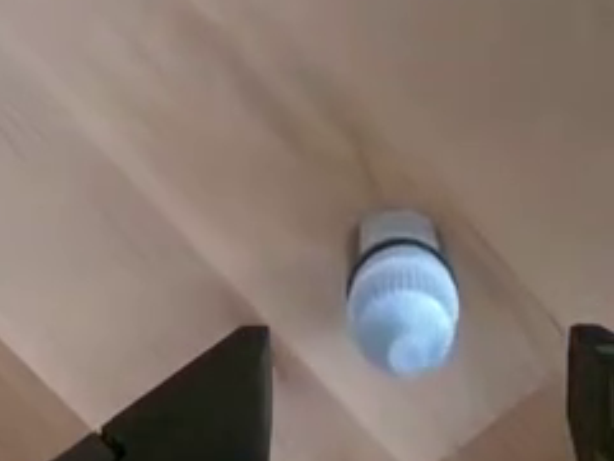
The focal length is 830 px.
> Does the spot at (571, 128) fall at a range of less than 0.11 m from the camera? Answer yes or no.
no
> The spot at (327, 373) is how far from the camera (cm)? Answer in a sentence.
The distance from the camera to the spot at (327, 373) is 17.0 cm.
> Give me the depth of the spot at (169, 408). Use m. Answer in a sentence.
The spot at (169, 408) has a depth from the camera of 0.080 m.
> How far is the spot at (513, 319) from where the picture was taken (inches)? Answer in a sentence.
Measured from the camera, the spot at (513, 319) is 6.4 in away.
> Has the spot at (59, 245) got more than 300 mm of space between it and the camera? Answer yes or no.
no
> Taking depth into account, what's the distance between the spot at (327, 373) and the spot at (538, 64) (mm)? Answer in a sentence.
The direct distance between the spot at (327, 373) and the spot at (538, 64) works out to 74 mm.
